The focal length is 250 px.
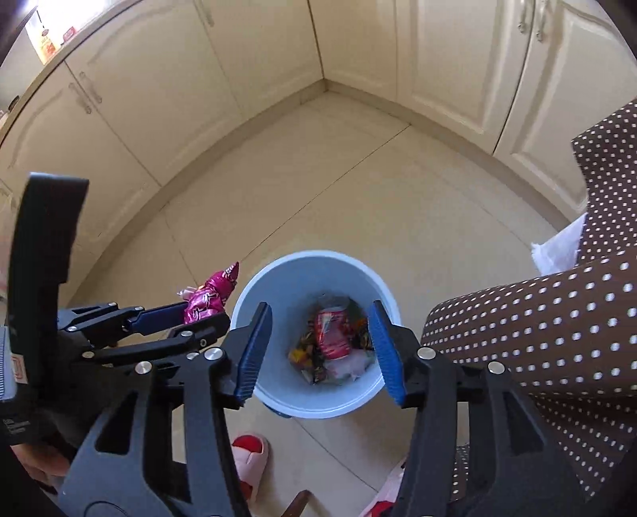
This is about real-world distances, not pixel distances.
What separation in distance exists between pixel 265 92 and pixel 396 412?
114.2cm

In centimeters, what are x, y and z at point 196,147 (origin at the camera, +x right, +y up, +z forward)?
(-46.8, 37.1, 79.5)

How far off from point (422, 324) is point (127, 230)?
1077 millimetres

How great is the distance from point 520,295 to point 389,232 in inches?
20.92

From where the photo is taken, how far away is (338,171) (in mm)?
777

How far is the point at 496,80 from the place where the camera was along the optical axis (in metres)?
0.416

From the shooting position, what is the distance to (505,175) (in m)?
0.630

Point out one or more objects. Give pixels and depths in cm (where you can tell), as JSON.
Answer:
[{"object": "red soda can", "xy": [331, 332], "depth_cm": 45.7}, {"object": "brown polka-dot cloth", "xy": [557, 317]}, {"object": "white cloth", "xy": [557, 247]}, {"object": "bag", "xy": [211, 296], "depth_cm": 16.5}, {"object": "pale blue bin", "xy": [278, 278], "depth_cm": 38.9}]

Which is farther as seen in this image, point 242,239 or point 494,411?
point 242,239

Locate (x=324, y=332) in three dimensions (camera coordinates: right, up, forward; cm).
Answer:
(0.9, -16.7, 45.1)

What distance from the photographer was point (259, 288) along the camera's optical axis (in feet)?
1.216

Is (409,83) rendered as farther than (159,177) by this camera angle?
No

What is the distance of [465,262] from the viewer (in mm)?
574

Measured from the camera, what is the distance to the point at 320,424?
45.3 cm

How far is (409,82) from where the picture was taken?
26.32 inches

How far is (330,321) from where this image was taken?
0.461 m

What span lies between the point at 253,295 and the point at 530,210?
864 mm
